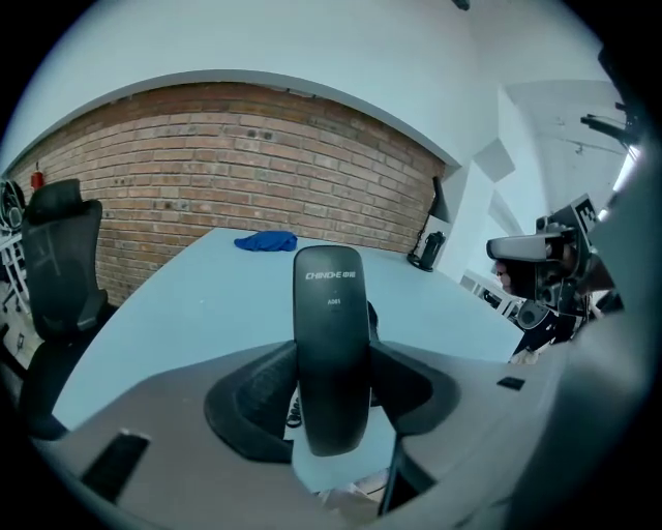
### Tell me how far into the scene the spot at pixel (248, 300) sits, measured from the camera. Measure in centimeters. A rough figure will do. Spell it out.
Twenty-nine centimetres.

### For this image, determine the depth of the spot at pixel (314, 155). Measure in centimeters. A rough figure will do. Spell it out.
Sixty-three centimetres.

### So how far away from us is the spot at pixel (369, 210) in this picture? Measure in centimeters. A rough figure will do. Spell it out.
Eighty-one centimetres.

### How far from the camera would you say the spot at pixel (440, 268) is? Measure in centimeters. A rough figure will do. Spell it out.
Ninety centimetres.

### Depth comparison between the spot at pixel (390, 199) and the spot at pixel (402, 268): which is farther?
The spot at pixel (390, 199).

### How far is the spot at pixel (314, 155) located from the spot at pixel (369, 210)? Measure in centimeters. A rough figure will do. Spell it out.
Forty centimetres.

### Checking: how far is the spot at pixel (248, 300) from the spot at pixel (390, 199)? Measure in centimeters. A rough figure will do. Spell it out.
Eighty-five centimetres.

### What's the z-distance of the spot at pixel (309, 183) from the camera? Measure in centimeters. A rough figure will do. Spell it out.
Sixty-eight centimetres.

